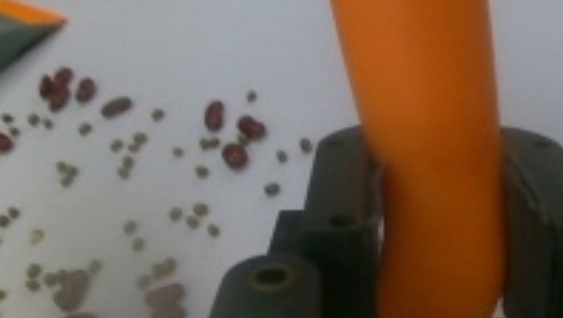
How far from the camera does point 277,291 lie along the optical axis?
0.07m

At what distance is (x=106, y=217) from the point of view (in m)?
0.27

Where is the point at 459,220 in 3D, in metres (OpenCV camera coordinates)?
(0.025, 0.009, 0.086)

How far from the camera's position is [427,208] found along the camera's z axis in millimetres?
86

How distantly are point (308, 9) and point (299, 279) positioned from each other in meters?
0.26

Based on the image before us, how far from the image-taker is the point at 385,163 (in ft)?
0.29

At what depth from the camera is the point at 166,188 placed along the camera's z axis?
264 millimetres

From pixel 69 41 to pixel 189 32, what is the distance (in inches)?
3.09

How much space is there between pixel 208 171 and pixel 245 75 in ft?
0.19

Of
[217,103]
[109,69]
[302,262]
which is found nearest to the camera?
[302,262]

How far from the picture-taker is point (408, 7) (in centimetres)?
7.8

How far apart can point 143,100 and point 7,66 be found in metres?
0.11

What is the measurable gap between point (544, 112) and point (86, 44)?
0.825 ft

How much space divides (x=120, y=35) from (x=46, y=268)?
14.7cm

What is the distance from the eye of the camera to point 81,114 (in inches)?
12.49

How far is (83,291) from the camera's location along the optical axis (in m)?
0.24

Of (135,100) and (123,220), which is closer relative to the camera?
(123,220)

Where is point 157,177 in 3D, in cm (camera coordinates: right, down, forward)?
(-5.0, 0.7, 27.0)

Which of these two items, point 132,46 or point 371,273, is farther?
point 132,46

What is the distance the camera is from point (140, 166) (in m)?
0.28

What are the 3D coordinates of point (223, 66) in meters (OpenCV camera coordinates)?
(-0.027, -0.045, 0.306)

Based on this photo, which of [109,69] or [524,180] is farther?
[109,69]

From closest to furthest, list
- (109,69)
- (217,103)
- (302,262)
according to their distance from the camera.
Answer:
(302,262) < (217,103) < (109,69)
